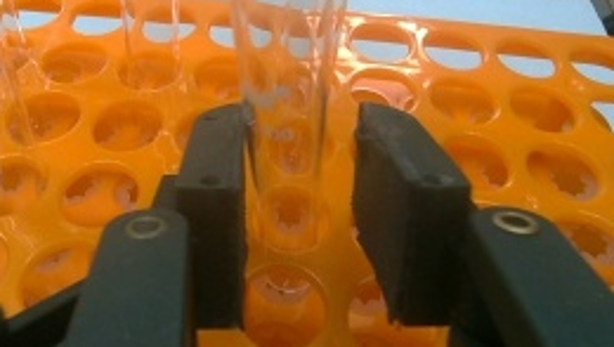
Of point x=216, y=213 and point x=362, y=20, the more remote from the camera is point x=362, y=20.
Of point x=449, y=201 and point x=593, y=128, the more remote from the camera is point x=593, y=128.
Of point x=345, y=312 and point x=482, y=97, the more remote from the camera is point x=482, y=97.
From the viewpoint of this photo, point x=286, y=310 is 10.8 centimetres away.
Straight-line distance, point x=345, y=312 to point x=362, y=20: 9.9 centimetres.
